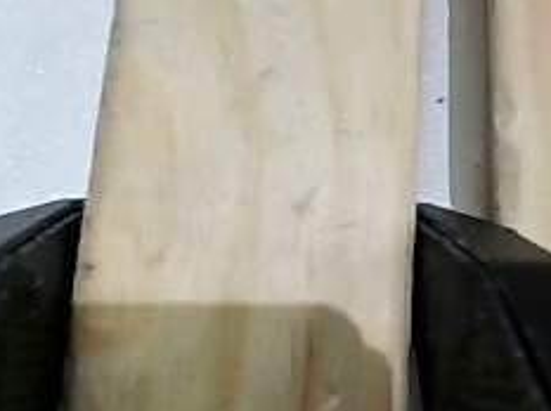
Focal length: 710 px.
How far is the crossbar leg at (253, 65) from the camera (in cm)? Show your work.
True size: about 4.0 cm
Edges: (110, 54), (419, 79)
Apparent size = sqrt((419 - 110)^2 + (79 - 54)^2) = 310 px
Distance = focal length * true size / apparent size = 710 * 4.0 / 310 = 9.2 cm
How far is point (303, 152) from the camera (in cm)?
8.7
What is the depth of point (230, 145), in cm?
8.7
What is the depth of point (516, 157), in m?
0.097
